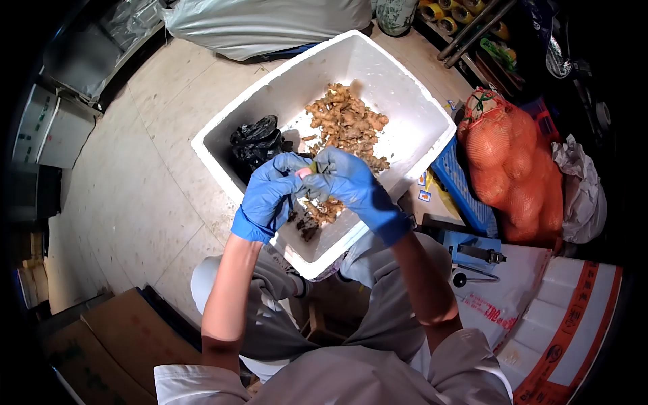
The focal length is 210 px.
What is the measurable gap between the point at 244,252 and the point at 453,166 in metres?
0.716

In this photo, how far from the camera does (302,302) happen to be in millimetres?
740

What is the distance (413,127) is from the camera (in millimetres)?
632

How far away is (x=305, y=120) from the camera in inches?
28.06

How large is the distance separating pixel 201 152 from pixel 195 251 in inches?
18.17

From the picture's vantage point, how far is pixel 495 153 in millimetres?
417

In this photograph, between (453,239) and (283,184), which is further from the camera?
(453,239)

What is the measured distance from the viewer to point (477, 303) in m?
0.461

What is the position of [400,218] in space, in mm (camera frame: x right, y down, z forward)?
(92, 13, 232)

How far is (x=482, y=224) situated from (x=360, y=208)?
715 millimetres

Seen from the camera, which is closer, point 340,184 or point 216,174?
point 340,184

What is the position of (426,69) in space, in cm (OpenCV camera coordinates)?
(52.9, -69.8, 78.3)

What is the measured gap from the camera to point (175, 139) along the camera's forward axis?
0.697m

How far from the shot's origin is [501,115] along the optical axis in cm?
41.8

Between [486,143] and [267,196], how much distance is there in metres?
0.579

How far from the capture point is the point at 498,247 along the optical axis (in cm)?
49.8

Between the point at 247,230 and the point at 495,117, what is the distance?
2.335 feet

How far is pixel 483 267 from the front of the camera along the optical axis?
0.537m

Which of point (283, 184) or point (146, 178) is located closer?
point (283, 184)

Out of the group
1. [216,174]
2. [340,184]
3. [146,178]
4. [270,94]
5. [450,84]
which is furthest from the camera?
[450,84]

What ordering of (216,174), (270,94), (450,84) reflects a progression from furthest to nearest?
(450,84)
(270,94)
(216,174)

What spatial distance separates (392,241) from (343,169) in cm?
10.7

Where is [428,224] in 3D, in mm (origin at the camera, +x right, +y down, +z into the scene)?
(433, 68, 770)
